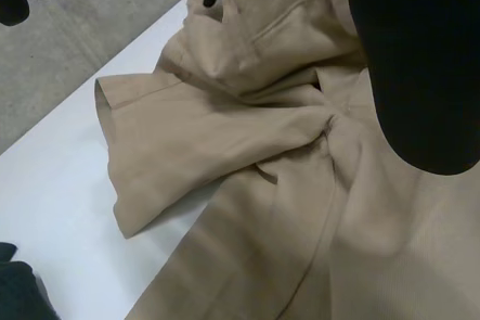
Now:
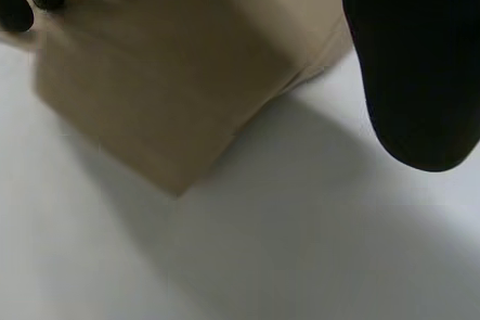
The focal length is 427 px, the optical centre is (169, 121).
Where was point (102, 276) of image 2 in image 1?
out of view
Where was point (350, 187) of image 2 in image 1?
out of view
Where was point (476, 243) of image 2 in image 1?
out of view
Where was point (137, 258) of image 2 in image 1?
out of view
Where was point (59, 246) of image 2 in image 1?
out of view
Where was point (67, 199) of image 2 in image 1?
out of view
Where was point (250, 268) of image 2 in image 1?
out of view
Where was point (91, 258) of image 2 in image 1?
out of view
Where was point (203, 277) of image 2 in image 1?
out of view
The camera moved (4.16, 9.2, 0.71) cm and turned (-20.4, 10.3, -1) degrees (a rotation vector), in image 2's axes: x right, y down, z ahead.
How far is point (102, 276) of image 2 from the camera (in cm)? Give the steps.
Same point in image 1: out of view, so can't triangulate
Depth by eye ≈ 15.2 cm
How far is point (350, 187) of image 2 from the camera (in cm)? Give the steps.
Same point in image 1: out of view, so can't triangulate
Depth by eye ≈ 13.7 cm
